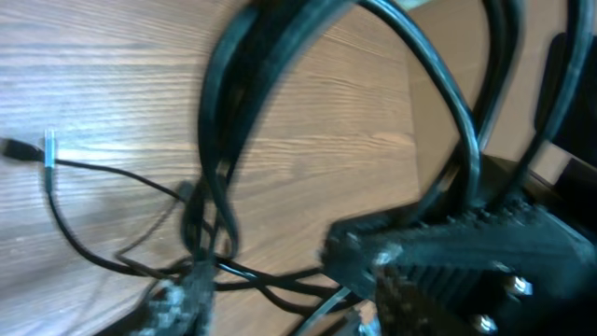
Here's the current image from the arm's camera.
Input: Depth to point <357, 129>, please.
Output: approx. 69.0 centimetres
